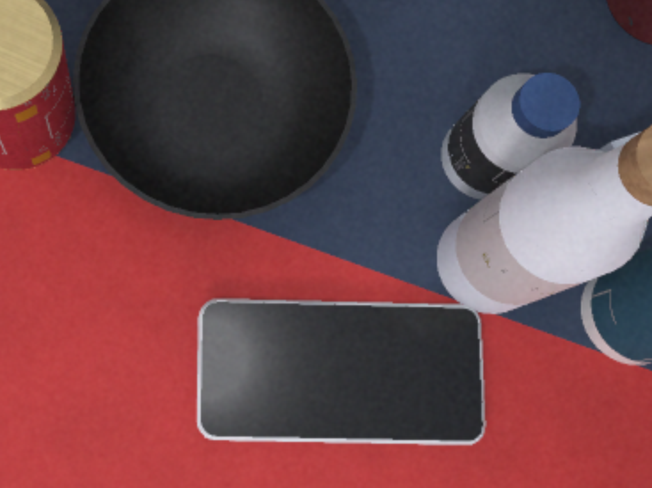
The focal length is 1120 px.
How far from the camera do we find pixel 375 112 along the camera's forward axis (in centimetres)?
66.0

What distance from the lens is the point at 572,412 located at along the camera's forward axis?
0.65m

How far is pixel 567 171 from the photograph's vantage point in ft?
1.61

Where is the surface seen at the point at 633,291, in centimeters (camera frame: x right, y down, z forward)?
(15.4, 2.3, 59.0)

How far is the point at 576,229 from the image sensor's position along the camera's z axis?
1.603ft

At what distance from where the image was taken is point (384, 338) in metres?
0.63

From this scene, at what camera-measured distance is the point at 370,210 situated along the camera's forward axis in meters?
0.65

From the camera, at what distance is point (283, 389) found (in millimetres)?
614

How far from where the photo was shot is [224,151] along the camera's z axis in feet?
2.09

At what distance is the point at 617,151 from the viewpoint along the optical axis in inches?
17.81
